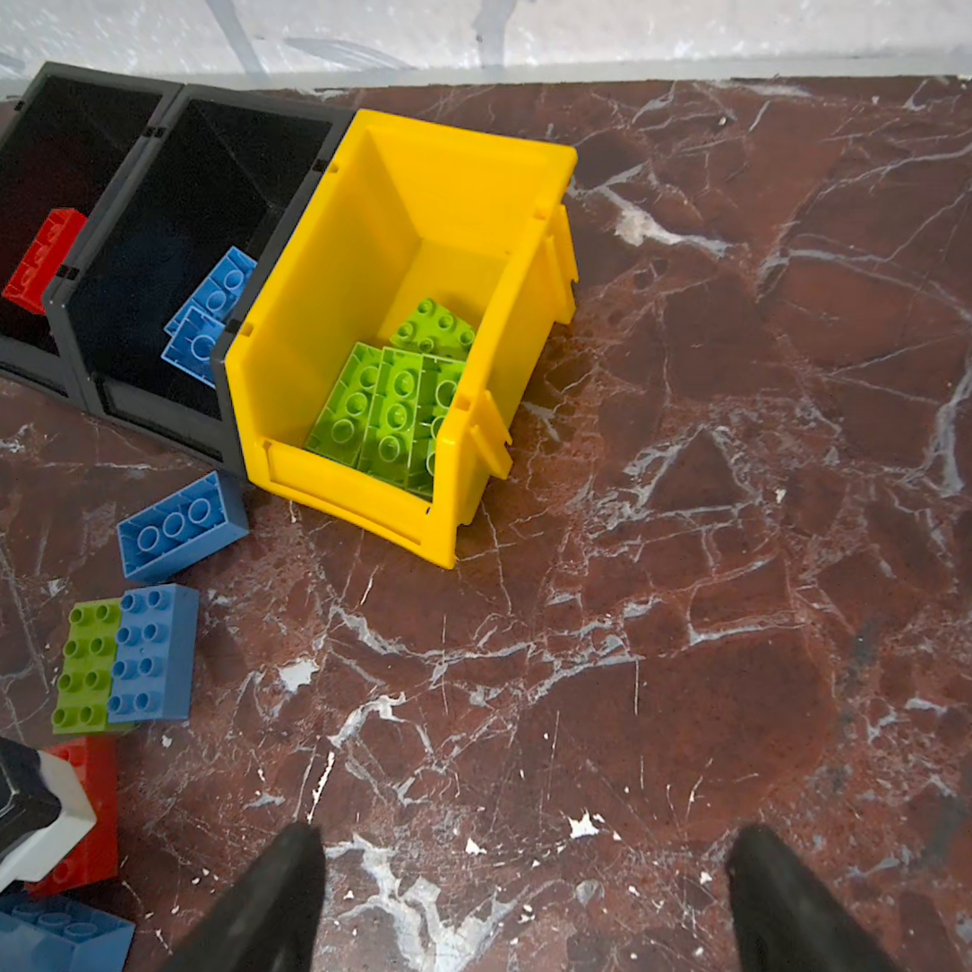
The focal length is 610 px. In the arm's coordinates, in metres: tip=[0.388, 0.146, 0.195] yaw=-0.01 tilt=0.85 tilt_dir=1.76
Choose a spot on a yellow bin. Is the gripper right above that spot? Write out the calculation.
Yellow bin: pixel (425, 187)
Going straight down, the gripper lands at: (617, 784)
Error right in the picture ≈ -0.082 m
Error up in the picture ≈ 0.273 m
Picture right, in the arm's axes = (cos(yaw), sin(yaw)) = (cos(-0.01), sin(-0.01)) = (1.000, -0.010)
Picture up, in the arm's axes = (-sin(yaw), cos(yaw)) = (0.010, 1.000)
Move = error right × picture right + error up × picture up = -0.082 × (1.000, -0.010) + 0.273 × (0.010, 1.000) = (-0.079, 0.274) m
New position = tip + move = (0.388, 0.146) + (-0.079, 0.274) = (0.309, 0.420) m
Distance to move = √((-0.079)² + 0.274²) = 0.285 m
Lined up (within 0.02 m)? 0.285 ≥ 0.02, so no
